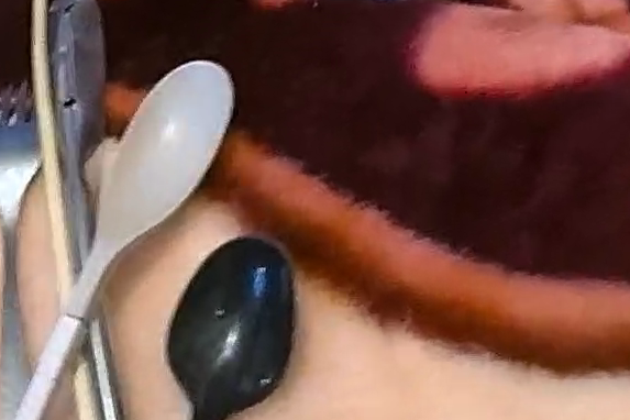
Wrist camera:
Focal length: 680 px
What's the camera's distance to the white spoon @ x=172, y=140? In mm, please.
The depth is 171 mm.

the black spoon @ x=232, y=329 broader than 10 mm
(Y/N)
Y.

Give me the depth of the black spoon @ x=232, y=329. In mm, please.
144 mm or so.

